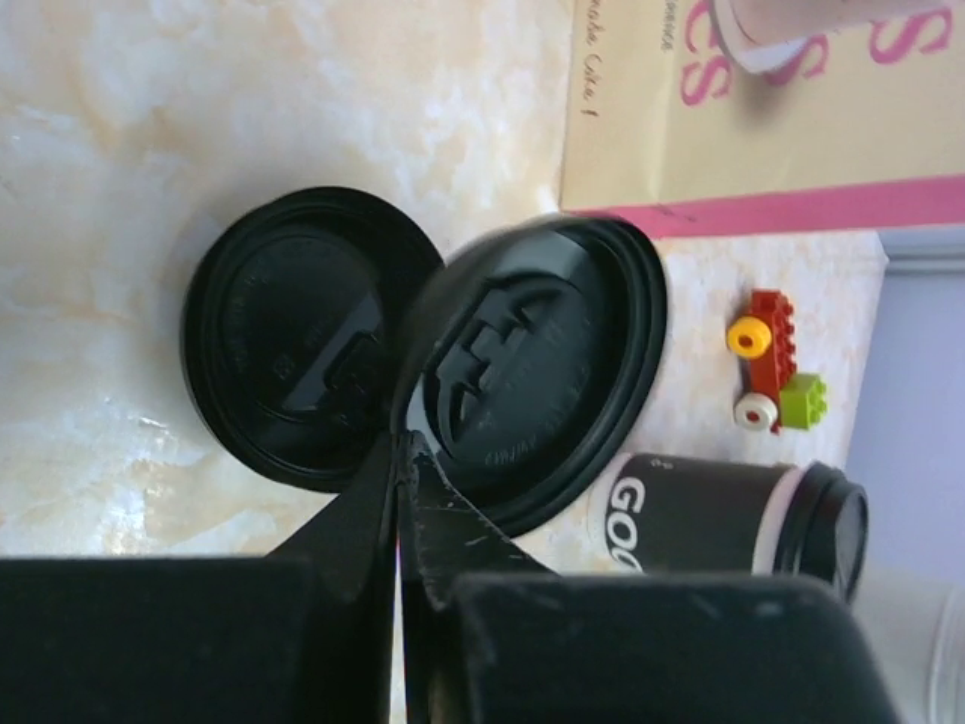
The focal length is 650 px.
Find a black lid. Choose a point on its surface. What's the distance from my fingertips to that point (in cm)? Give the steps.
Where the fingertips would meet: at (399, 447), depth ≈ 14.9 cm
Black lid: at (311, 275), depth ≈ 20.1 cm
Forward = object depth - fingertip depth = 20.1 - 14.9 = 5.2 cm
Right of the fingertips ≈ -2.7 cm
Down from the fingertips ≈ -4.6 cm
Total distance = √(forward² + right² + down²) = √(5.2² + (-2.7)² + (-4.6)²) = 7.4 cm
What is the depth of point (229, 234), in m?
0.18
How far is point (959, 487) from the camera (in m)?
0.72
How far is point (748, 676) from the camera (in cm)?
3.0
